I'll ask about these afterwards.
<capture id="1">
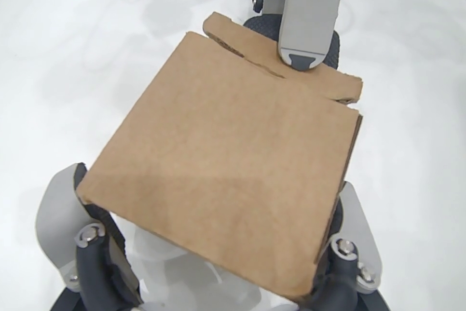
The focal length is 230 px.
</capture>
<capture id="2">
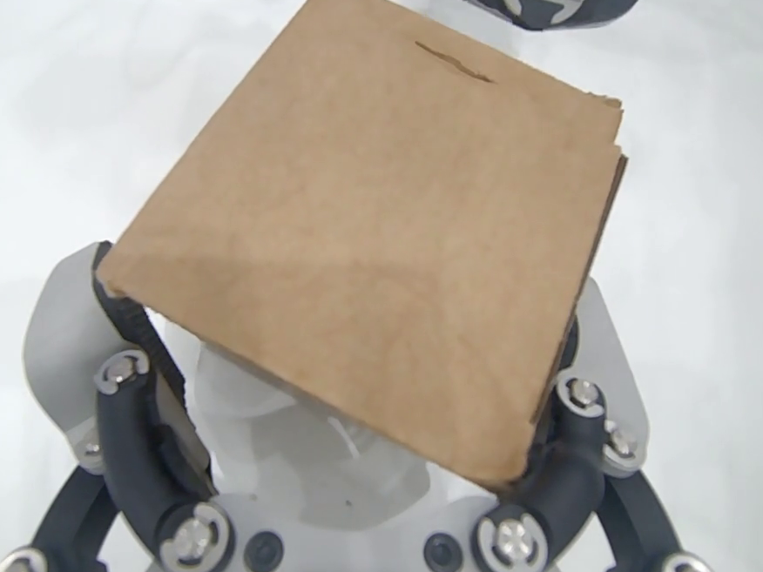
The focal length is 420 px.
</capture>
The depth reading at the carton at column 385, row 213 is 83 millimetres.
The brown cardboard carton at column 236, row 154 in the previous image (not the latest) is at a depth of 82 millimetres.
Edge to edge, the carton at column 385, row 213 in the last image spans 86 millimetres.
